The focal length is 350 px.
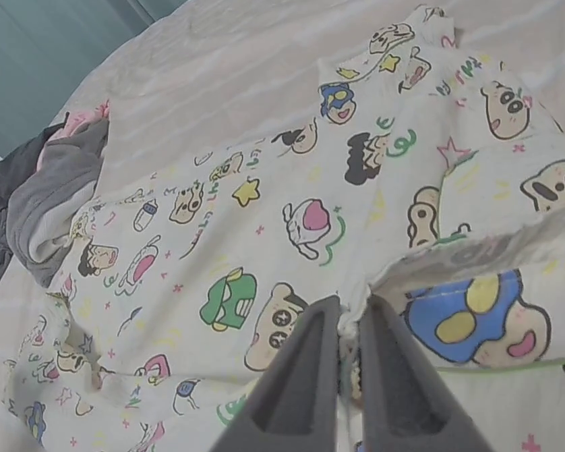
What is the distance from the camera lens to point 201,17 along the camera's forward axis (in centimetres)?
81.8

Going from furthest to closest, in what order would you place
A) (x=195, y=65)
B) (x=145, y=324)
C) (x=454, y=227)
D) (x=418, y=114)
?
(x=195, y=65) → (x=145, y=324) → (x=418, y=114) → (x=454, y=227)

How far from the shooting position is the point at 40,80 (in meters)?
1.67

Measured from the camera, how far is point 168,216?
1.167 ft

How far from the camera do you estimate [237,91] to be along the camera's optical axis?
0.43m

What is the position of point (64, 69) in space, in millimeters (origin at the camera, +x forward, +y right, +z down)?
(1612, -1202, -747)

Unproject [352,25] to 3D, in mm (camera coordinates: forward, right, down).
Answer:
(358, 80, -233)

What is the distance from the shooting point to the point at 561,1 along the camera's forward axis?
195 mm

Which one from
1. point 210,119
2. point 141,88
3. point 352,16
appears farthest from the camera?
point 141,88

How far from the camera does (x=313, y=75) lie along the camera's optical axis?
0.35 m

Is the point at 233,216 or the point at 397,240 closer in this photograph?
the point at 397,240

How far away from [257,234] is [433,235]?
0.451 ft

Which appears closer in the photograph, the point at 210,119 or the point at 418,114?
the point at 418,114

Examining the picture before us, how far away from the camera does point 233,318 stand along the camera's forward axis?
0.842 feet

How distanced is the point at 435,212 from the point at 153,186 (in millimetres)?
323

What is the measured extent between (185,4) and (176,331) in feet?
3.90

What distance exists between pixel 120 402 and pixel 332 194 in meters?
0.23

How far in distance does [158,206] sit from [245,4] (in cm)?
54.8

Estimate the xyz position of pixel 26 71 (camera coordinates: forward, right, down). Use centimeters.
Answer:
(161.4, -146.0, -73.5)

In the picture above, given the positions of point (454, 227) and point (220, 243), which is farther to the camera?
point (220, 243)

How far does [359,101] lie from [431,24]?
93 mm

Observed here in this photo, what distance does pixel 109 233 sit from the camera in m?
0.39

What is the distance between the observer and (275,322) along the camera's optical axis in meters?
0.22
